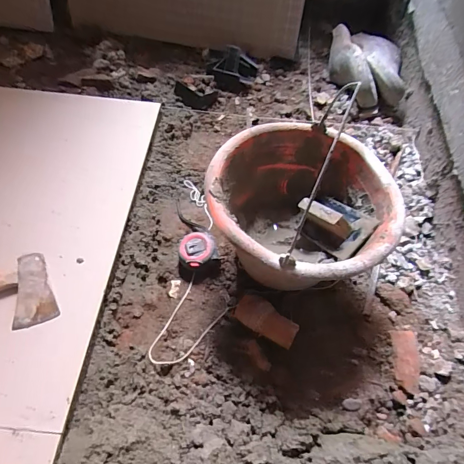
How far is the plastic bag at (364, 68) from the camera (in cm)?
84.6
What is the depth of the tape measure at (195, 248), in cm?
59.5
